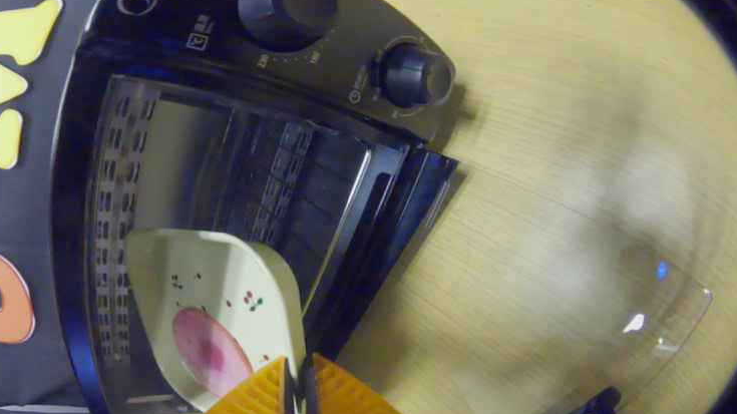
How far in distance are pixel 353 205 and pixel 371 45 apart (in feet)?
0.353

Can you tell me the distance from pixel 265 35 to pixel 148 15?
0.040 m

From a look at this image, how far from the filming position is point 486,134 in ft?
0.634

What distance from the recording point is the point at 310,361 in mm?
124

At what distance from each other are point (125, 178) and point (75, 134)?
11.1cm

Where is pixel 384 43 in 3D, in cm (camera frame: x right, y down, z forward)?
(1.2, -8.6, 13.2)

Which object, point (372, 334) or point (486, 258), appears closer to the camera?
point (486, 258)

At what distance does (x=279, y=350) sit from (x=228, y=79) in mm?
138

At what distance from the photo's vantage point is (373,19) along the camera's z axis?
121 mm

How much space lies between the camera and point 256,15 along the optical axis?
8.1cm

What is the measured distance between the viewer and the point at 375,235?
0.207 metres

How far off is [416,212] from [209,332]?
0.509 feet

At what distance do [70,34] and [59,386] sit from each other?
0.958 m

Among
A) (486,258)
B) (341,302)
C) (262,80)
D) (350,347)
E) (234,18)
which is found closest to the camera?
(234,18)

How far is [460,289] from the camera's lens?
200 millimetres

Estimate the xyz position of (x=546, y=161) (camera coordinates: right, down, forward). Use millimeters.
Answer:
(106, -31, 166)

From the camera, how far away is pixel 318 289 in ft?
0.693

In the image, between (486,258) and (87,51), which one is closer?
(87,51)

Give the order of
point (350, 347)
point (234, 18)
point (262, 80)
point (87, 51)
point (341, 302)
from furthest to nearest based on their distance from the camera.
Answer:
point (350, 347) → point (341, 302) → point (262, 80) → point (234, 18) → point (87, 51)

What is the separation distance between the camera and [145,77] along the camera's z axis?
0.255ft

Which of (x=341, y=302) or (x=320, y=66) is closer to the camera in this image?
(x=320, y=66)

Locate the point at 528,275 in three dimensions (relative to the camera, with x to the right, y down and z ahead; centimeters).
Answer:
(9.6, 4.1, 16.8)

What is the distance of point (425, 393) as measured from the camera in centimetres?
20.1
